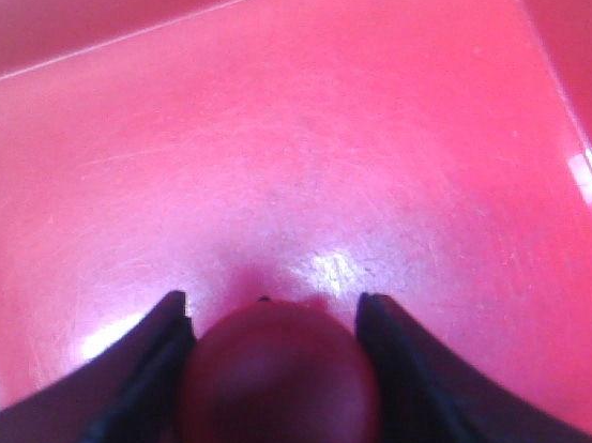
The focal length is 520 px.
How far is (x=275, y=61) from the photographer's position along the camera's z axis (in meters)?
0.19

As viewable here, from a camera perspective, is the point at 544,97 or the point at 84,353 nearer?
the point at 84,353

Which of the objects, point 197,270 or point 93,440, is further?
point 197,270

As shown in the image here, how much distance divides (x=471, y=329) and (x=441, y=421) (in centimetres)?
10.6

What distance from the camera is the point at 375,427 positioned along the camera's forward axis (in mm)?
99

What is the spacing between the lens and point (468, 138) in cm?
18.6

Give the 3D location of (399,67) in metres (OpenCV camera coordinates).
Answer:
(0.037, -0.055, 0.188)

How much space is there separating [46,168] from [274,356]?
0.390 feet

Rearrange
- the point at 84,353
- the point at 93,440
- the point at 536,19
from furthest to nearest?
the point at 536,19 > the point at 84,353 > the point at 93,440

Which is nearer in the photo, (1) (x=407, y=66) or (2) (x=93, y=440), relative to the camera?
(2) (x=93, y=440)

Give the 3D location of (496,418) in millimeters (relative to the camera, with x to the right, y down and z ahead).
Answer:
(27, 27, 73)

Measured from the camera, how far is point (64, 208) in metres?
0.17

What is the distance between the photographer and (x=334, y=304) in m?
0.17

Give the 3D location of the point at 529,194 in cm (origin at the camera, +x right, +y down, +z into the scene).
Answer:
(8.0, -0.9, 18.4)

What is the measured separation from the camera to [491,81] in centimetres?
18.9

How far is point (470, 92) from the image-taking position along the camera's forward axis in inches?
7.40

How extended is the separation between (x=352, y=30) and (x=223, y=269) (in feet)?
0.32

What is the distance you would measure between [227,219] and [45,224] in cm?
6.0

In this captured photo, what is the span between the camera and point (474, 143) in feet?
0.61

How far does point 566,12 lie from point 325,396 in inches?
6.11

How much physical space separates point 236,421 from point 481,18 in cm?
16.6

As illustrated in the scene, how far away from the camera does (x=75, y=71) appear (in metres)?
0.18

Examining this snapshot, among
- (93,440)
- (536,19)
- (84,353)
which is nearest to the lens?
(93,440)
